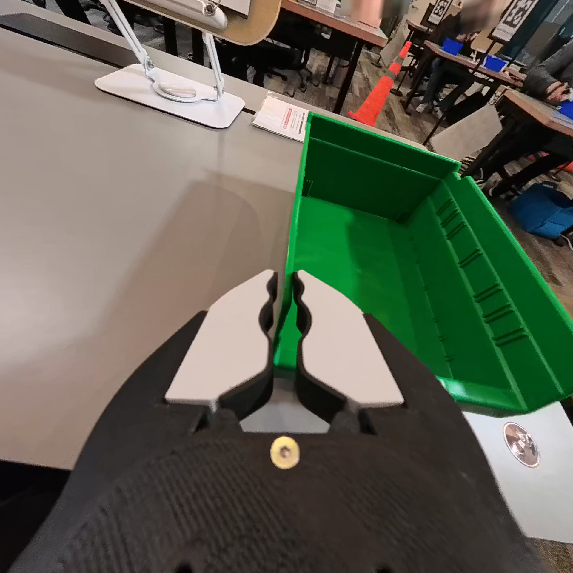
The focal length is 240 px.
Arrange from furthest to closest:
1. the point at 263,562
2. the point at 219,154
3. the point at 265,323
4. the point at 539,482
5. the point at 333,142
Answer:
1. the point at 219,154
2. the point at 333,142
3. the point at 539,482
4. the point at 265,323
5. the point at 263,562

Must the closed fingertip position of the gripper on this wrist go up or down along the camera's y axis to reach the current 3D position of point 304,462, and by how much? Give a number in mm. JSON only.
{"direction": "down", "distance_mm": 43}

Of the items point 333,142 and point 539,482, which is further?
point 333,142

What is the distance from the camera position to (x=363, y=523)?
41 millimetres

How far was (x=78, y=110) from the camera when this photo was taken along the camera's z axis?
348mm

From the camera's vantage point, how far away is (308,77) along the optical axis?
10.508ft

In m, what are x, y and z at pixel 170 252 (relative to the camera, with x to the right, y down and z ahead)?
(-0.119, -0.035, 0.247)

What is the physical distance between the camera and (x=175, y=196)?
29.6cm

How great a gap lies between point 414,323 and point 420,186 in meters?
0.20

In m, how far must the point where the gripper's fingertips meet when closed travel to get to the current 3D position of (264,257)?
0.14

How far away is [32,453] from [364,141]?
0.41m

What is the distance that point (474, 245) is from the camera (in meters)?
0.26

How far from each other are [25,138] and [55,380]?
1.031 feet

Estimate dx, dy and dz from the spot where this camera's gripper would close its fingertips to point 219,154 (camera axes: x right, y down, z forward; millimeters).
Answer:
(-105, -198, 229)

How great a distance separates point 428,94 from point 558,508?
4960 mm

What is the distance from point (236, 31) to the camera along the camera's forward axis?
0.32 m

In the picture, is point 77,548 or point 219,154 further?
point 219,154

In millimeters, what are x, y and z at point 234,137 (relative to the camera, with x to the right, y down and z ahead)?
(-91, -259, 418)

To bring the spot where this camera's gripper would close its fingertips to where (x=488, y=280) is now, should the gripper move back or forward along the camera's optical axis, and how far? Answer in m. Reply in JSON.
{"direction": "forward", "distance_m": 0.085}

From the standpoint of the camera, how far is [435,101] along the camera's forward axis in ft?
12.79

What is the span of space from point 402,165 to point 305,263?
195 millimetres

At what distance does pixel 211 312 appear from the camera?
0.10m

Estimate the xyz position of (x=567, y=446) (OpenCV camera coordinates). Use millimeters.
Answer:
(270, 154, 231)

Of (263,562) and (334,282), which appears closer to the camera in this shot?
(263,562)

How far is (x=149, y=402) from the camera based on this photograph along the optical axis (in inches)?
2.49

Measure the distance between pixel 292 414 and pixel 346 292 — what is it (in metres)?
0.14

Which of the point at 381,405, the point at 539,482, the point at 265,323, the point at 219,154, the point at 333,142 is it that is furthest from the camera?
the point at 219,154
